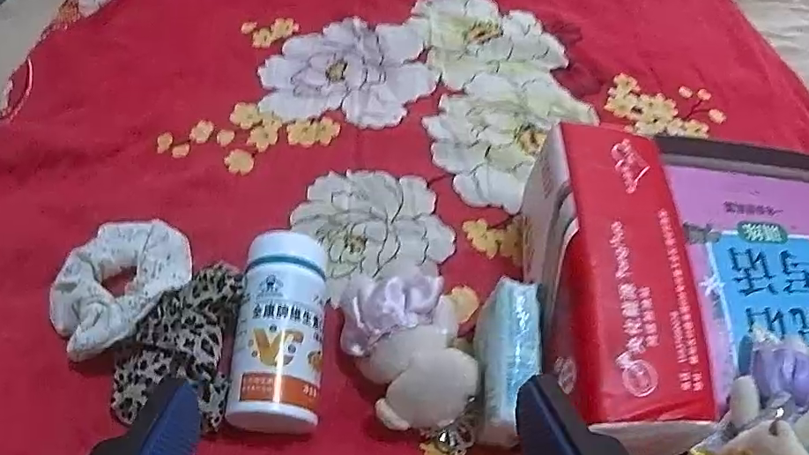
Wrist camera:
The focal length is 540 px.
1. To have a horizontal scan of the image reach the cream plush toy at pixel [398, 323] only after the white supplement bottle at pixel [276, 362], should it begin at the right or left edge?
left
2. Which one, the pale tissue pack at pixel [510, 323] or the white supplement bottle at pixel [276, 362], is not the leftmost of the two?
the pale tissue pack
